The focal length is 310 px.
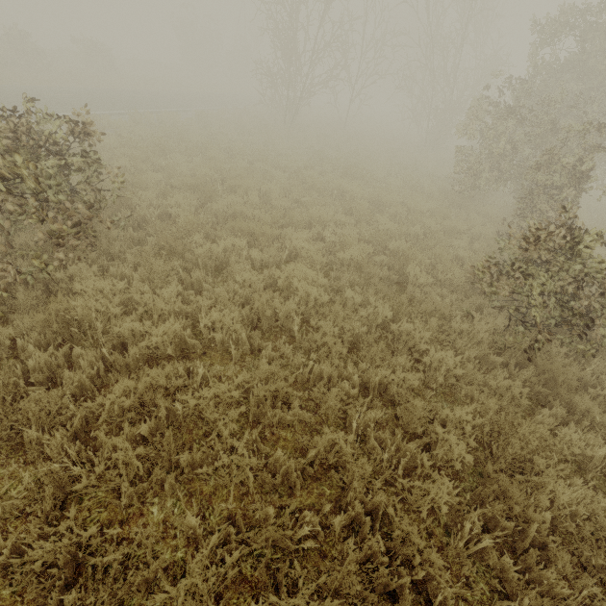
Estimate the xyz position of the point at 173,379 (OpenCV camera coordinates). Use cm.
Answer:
(-137, 81, 327)

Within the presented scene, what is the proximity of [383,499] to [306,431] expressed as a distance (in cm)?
111

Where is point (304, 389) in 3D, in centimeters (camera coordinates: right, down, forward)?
(2, 114, 407)

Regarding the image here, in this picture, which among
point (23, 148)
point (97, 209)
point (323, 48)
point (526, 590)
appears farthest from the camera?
point (323, 48)

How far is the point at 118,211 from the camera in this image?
7.34 metres

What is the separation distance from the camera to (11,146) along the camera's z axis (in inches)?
179

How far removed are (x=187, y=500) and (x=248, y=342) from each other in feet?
6.83

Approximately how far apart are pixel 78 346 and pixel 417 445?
4.35m

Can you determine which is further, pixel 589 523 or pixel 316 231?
pixel 316 231

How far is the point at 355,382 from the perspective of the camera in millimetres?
3947

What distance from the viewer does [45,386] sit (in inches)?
139

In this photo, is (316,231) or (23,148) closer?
(23,148)

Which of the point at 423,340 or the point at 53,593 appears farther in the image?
the point at 423,340

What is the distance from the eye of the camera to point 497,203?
1243 centimetres

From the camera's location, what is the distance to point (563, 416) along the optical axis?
4.14m

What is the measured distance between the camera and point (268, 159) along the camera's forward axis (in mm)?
11867

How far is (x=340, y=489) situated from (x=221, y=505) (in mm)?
1169

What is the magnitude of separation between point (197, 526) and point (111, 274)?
405 cm

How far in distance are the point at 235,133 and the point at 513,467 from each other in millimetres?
17468

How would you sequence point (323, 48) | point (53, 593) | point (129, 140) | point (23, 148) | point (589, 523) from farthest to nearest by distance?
1. point (323, 48)
2. point (129, 140)
3. point (23, 148)
4. point (589, 523)
5. point (53, 593)

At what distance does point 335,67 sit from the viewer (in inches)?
706

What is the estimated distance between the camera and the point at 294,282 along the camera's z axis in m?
4.94
